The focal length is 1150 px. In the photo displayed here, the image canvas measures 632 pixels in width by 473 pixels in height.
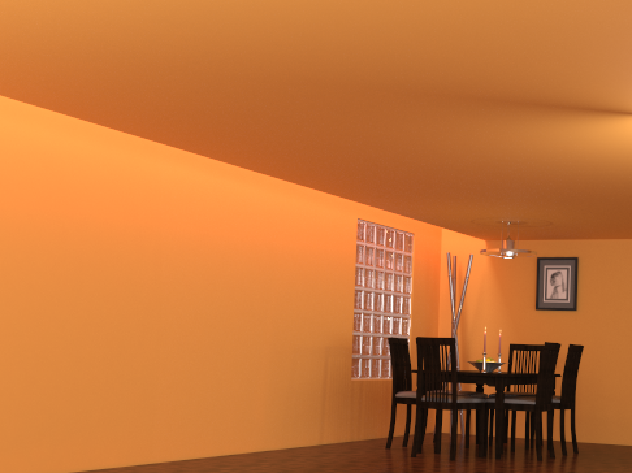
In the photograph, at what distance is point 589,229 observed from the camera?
29.3 feet

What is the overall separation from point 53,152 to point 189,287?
1.36 metres

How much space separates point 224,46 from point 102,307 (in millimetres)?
2570

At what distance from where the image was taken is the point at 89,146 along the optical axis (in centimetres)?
618

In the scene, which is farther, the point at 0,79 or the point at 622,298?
the point at 622,298

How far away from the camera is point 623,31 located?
3.62 meters

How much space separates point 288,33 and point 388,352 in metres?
5.83

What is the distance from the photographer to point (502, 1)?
3.39m

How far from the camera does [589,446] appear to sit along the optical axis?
9.10 meters

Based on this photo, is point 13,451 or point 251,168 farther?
point 251,168

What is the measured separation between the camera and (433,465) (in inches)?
276

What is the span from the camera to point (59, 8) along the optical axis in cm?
370

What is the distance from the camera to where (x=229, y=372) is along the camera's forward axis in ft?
24.0

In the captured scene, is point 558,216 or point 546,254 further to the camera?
point 546,254

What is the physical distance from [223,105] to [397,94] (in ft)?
2.69

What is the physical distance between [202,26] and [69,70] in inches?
36.0

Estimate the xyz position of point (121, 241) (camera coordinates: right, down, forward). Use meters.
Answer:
(-1.06, 0.03, 6.40)

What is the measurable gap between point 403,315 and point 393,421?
1.63 meters

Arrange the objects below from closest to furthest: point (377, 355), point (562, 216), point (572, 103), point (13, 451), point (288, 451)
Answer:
point (572, 103) → point (13, 451) → point (288, 451) → point (562, 216) → point (377, 355)

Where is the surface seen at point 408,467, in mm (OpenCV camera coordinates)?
(560, 1392, 6877)

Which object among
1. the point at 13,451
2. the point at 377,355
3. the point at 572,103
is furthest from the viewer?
the point at 377,355

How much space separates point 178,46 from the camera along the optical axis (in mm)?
4076

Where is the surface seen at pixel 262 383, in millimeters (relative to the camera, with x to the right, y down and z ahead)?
(-357, 981, 7644)
